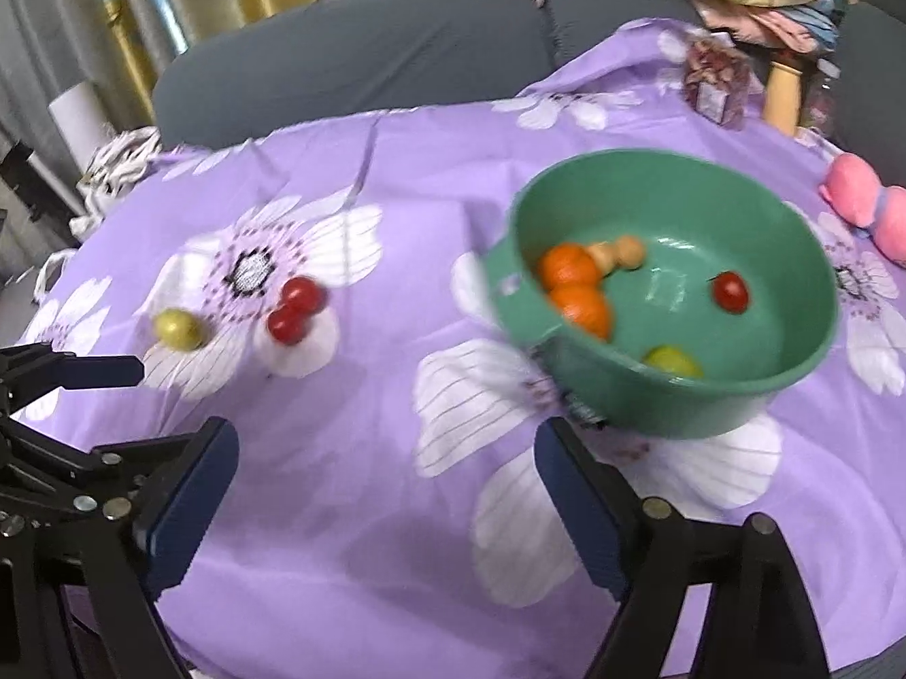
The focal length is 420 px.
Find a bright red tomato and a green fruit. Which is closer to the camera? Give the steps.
Bright red tomato: at (300, 293), depth ≈ 30.6 cm
Green fruit: at (681, 360), depth ≈ 17.6 cm
Depths: 17.6 < 30.6
Closer to the camera: green fruit
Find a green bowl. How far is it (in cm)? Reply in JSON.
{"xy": [704, 219], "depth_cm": 23.8}
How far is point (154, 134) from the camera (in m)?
0.751
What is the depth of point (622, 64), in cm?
46.9
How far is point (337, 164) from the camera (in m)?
0.479
